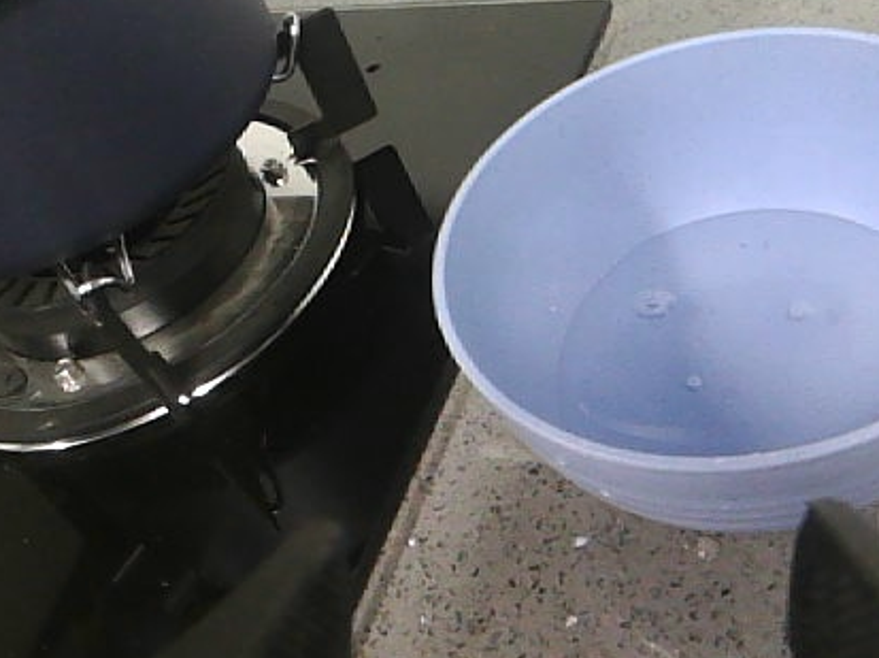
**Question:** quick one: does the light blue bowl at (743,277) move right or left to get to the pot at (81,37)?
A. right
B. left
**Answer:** B. left

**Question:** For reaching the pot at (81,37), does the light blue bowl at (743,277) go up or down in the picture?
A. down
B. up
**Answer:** B. up

